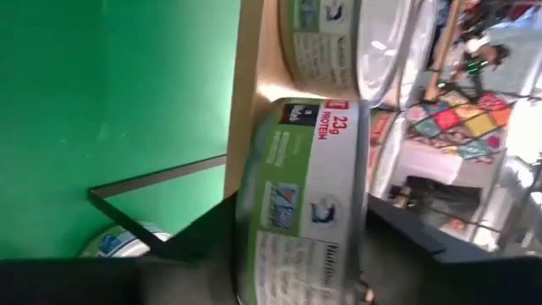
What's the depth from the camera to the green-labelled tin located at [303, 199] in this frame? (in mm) 78 mm
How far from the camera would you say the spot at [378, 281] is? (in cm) 8.1 cm
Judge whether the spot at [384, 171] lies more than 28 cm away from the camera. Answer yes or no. no
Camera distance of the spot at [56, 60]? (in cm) 17.7 cm
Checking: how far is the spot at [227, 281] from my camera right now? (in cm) 7.4 cm
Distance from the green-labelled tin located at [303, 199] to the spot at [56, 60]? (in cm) 19.5 cm
